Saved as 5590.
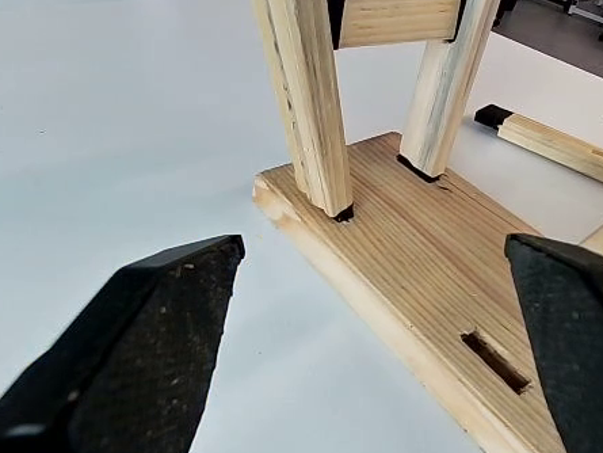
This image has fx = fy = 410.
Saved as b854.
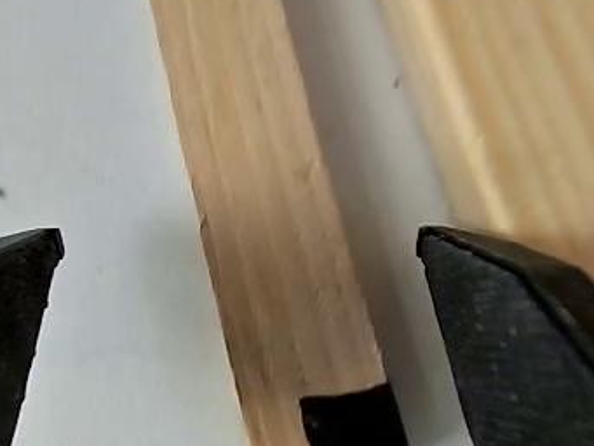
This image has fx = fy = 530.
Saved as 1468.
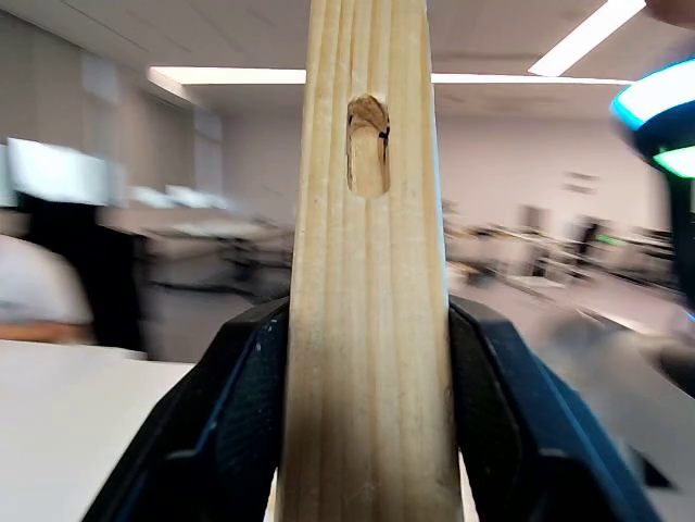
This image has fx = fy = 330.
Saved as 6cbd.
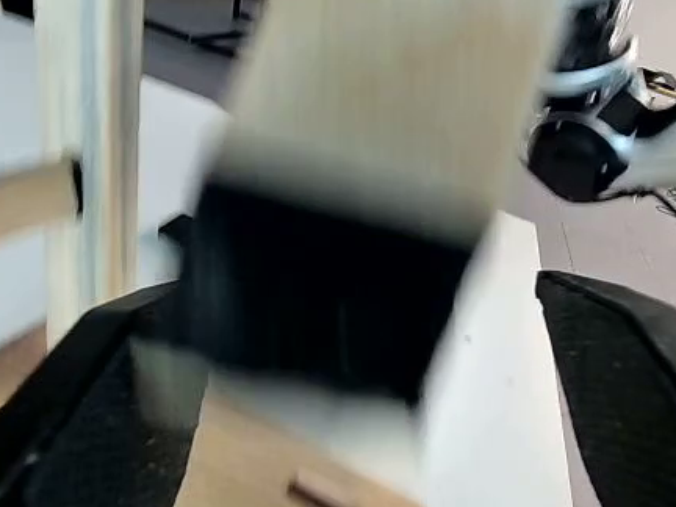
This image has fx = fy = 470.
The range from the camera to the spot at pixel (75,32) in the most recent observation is 6.8 in.
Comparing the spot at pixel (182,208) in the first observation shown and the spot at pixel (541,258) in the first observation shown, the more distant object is the spot at pixel (182,208) in the first observation shown.
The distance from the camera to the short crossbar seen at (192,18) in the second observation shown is 4.1 in.
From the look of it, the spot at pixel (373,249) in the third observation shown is 3.3 in from the camera.
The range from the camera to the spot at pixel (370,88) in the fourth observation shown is 2.9 in.
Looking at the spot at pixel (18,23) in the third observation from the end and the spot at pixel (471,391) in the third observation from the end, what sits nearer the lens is the spot at pixel (471,391) in the third observation from the end.
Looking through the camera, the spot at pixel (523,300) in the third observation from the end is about 2.8 in away.
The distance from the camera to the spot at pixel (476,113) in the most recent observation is 2.9 in.
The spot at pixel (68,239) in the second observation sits 4.2 in from the camera.
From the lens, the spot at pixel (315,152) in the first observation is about 8.3 in away.
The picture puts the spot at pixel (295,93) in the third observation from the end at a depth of 4.1 in.
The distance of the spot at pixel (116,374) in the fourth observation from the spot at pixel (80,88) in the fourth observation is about 6.0 in.
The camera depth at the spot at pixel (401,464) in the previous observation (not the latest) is 2.8 in.
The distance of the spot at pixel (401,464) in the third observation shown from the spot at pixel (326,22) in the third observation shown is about 4.9 in.
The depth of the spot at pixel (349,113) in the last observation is 2.9 in.
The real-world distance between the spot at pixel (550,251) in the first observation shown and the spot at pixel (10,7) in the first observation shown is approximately 23.0 in.
